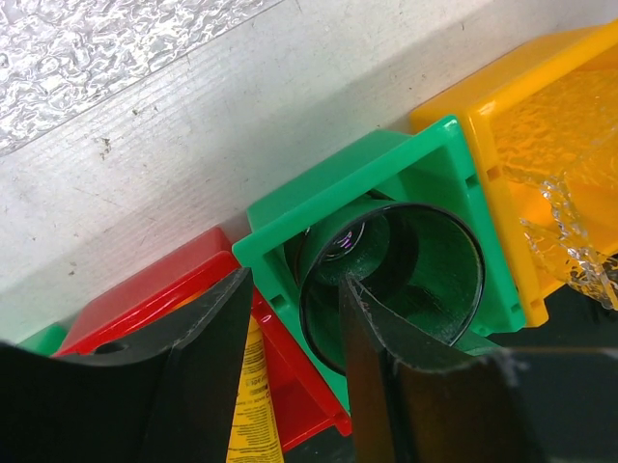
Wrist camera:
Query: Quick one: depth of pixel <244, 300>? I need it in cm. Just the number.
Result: 13.5
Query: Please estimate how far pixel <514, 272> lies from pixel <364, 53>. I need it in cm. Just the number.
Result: 15.4
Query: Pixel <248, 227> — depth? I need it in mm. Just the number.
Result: 249
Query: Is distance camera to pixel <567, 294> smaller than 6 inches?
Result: No.
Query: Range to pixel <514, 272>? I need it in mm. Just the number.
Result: 209
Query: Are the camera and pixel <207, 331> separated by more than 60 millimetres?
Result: Yes.
